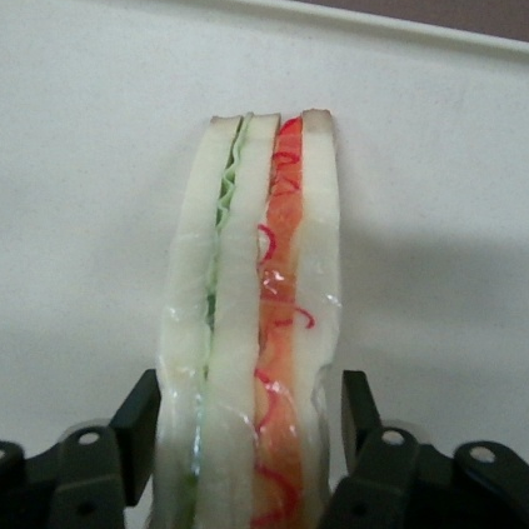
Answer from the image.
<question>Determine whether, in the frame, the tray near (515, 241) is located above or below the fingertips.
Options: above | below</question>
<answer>above</answer>
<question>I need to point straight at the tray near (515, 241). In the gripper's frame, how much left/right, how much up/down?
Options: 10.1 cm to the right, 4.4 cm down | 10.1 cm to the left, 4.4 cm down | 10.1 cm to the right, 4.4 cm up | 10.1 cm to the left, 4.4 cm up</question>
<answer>10.1 cm to the right, 4.4 cm up</answer>
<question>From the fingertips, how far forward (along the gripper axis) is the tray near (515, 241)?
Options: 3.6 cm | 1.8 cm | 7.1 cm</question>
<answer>3.6 cm</answer>
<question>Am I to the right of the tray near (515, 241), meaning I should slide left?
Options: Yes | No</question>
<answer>No</answer>
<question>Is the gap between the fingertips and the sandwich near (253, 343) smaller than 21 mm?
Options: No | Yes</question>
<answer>No</answer>
